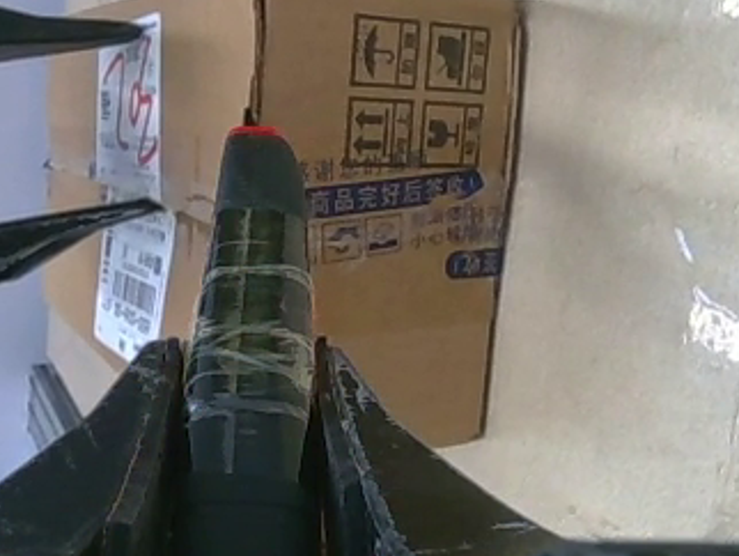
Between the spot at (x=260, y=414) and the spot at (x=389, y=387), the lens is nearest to the spot at (x=260, y=414).
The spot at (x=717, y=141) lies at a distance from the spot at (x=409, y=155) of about 83 mm.
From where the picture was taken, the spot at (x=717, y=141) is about 233 mm away.
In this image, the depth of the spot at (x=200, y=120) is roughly 274 mm.
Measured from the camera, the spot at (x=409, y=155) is 271 mm away.
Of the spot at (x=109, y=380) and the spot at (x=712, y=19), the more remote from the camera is the spot at (x=109, y=380).
